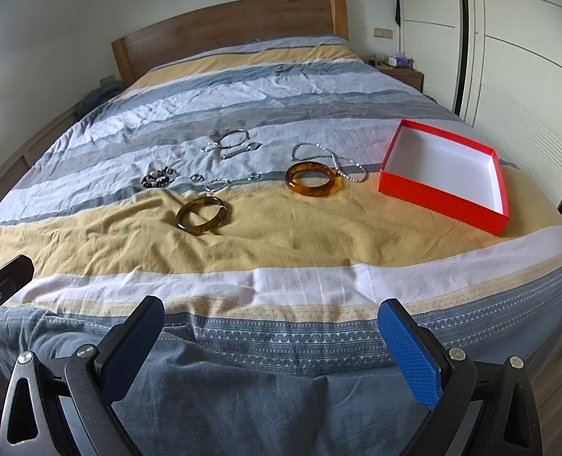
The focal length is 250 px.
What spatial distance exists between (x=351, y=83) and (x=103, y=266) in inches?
36.29

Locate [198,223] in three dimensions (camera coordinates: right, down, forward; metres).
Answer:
(-0.115, -0.006, 0.339)

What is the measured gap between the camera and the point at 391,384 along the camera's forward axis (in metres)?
0.170

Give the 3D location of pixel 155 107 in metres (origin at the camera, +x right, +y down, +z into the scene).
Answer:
(-0.518, -0.505, 0.862)

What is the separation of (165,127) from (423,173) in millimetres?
668

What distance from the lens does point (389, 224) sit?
0.978 feet

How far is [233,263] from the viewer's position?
28.5 centimetres

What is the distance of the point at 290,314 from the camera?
8.73 inches

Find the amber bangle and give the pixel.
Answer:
(311, 179)

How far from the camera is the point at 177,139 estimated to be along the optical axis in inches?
21.55

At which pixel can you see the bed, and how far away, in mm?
[266,242], 295 mm

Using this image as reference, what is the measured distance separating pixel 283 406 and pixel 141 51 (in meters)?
2.263

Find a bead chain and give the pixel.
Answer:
(341, 163)

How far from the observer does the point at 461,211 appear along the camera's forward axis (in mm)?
275

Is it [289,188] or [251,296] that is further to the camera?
[289,188]

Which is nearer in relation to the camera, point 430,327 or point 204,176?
point 430,327

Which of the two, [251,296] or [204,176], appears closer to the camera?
[251,296]

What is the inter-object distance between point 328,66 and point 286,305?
1.253m

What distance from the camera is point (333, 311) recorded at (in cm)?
22.3

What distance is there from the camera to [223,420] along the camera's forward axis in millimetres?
151
